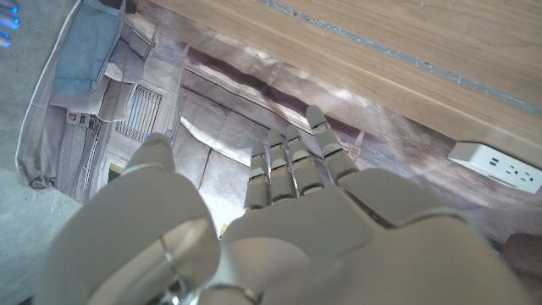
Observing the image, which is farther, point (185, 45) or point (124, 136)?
point (124, 136)

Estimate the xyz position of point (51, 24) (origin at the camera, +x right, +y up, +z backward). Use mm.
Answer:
(-762, 431, -667)

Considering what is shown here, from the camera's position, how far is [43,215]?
0.947 meters

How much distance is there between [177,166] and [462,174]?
801 mm

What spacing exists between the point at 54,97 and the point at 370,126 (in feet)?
3.679

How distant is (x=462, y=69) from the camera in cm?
23.4

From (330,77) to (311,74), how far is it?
0.225ft

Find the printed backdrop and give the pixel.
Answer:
[152,127]

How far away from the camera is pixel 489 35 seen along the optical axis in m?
0.175

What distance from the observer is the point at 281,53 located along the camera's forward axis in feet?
1.648

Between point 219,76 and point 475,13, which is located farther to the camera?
point 219,76

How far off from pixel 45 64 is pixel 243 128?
77.3 cm

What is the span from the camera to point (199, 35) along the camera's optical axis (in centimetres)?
59.6

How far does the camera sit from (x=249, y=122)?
554mm

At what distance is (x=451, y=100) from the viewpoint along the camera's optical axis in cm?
31.4

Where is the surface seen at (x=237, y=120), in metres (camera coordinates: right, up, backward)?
(-0.086, 0.100, -0.557)

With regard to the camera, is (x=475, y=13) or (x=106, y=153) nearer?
(x=475, y=13)

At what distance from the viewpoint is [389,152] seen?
52.3cm
